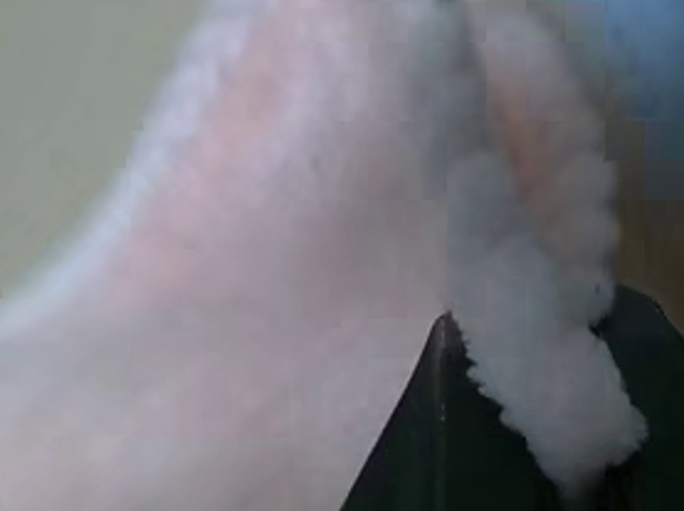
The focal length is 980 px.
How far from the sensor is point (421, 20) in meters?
0.098

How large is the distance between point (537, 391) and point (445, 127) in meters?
0.031

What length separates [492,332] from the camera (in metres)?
0.071

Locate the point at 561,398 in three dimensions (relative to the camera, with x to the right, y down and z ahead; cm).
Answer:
(1.5, 1.0, 6.6)

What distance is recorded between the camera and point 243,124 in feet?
0.476

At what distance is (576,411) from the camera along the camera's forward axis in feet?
0.215

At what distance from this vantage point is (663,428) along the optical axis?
0.065 meters

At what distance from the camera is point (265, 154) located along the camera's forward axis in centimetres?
13.9

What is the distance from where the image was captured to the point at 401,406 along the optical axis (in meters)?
0.072

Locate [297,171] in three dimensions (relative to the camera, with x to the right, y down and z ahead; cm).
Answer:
(-0.6, -1.1, 13.2)

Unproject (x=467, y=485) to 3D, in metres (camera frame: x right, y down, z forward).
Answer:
(0.008, 0.015, 0.064)

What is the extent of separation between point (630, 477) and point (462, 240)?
0.022m

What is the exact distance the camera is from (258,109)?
14.2cm

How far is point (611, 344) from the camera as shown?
0.071 m
